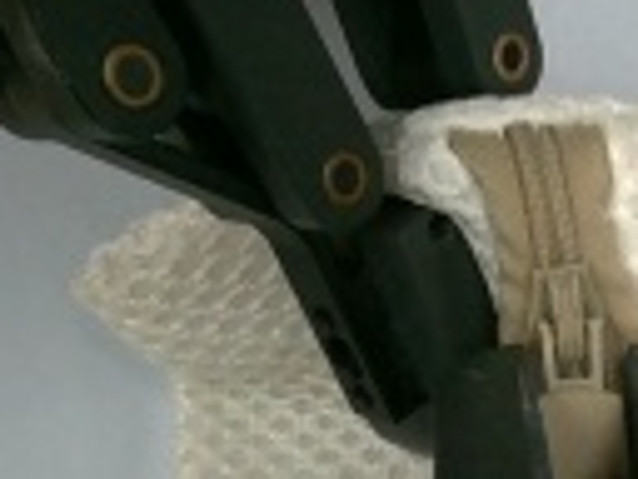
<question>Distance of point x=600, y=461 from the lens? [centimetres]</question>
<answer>8.9 cm</answer>
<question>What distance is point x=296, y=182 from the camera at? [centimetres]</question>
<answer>10.5 cm</answer>
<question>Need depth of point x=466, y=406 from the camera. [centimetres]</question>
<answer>8.6 cm</answer>
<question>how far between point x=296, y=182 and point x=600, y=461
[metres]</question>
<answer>0.038 m</answer>
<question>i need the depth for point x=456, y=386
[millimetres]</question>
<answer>90 mm</answer>
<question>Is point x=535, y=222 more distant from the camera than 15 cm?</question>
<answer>nope</answer>
